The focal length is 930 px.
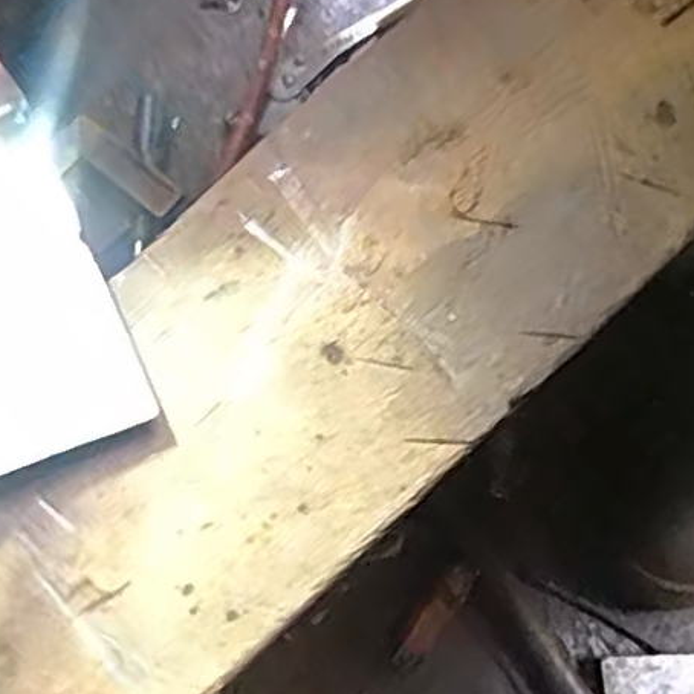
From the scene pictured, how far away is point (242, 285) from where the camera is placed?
0.377 metres

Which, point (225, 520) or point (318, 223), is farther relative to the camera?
point (318, 223)

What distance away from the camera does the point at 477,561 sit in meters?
0.622

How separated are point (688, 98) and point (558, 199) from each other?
7.7cm

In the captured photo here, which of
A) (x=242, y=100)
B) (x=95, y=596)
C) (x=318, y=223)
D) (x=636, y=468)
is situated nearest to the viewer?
(x=95, y=596)

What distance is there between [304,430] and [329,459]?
0.015 meters

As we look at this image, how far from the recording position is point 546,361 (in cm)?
37.4

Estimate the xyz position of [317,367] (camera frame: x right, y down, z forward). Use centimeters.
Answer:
(-1.2, 0.8, 36.8)

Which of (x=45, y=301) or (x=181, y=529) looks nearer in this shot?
(x=181, y=529)

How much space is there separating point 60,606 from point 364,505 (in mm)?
118

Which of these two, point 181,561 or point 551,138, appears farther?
point 551,138

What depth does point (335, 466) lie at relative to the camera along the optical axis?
1.168ft

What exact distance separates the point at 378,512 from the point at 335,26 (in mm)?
510

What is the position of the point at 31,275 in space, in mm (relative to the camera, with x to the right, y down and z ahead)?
(-139, -31, 403)

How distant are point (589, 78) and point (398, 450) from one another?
18.8 cm

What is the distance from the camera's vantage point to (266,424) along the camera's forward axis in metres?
0.361

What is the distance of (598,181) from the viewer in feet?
1.309

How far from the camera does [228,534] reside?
34.8 centimetres

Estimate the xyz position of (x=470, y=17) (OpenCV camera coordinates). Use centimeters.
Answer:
(5.5, -14.8, 41.9)

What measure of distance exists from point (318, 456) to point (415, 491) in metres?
0.039

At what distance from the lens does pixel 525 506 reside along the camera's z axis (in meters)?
0.632

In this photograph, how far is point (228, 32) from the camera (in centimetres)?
75.2

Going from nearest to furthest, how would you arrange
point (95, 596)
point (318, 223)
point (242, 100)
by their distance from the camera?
1. point (95, 596)
2. point (318, 223)
3. point (242, 100)
